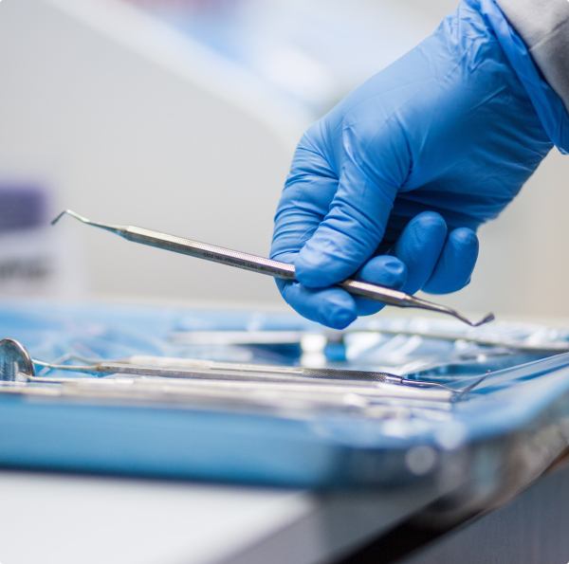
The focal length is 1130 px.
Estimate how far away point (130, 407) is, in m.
0.333
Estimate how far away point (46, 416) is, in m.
0.336
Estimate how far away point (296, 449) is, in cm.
31.7
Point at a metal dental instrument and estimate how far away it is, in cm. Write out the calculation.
Pixel: (267, 266)
Opposite edges: (59, 217), (491, 319)
Size in pixels = sqrt((491 - 59)^2 + (319 - 217)^2) = 444 px
Actual size: about 16.7 cm
Depth = focal length * actual size / size in pixels = 1130 * 16.7 / 444 = 42.5 cm
